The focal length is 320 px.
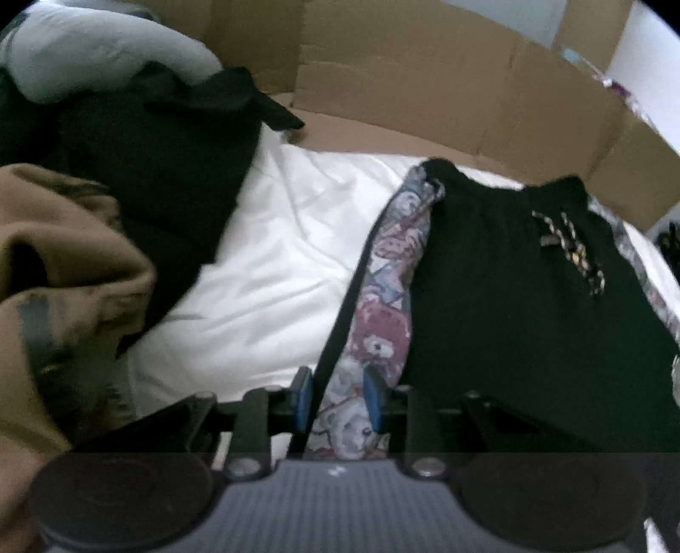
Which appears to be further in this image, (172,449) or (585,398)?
(585,398)

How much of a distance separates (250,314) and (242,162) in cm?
11.2

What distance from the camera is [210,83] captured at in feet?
0.598

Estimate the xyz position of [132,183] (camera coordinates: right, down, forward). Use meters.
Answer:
(-0.127, -0.070, 0.153)

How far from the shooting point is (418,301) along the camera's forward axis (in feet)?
0.654

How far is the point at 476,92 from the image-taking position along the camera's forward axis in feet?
1.126

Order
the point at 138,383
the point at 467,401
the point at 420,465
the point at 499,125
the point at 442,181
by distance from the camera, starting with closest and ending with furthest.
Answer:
the point at 420,465, the point at 467,401, the point at 138,383, the point at 442,181, the point at 499,125

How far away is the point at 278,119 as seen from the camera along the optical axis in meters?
0.321

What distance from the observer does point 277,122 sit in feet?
1.046

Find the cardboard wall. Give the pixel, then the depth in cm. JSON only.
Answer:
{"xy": [425, 85], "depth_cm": 35.3}

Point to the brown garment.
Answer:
[64, 277]

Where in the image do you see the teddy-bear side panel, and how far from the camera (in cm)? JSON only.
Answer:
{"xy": [389, 298], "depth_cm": 16.7}

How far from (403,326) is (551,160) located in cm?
46.8

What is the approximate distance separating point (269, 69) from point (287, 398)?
1.550 ft

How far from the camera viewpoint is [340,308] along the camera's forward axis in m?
0.192

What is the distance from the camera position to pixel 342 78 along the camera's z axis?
36.8 centimetres

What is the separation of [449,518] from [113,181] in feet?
0.731

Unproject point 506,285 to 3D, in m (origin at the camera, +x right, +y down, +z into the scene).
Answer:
(0.132, -0.009, 0.219)

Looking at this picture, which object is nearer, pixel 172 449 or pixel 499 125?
pixel 172 449

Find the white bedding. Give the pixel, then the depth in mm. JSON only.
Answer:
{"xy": [272, 264], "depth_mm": 204}

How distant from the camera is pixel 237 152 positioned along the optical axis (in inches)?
7.91
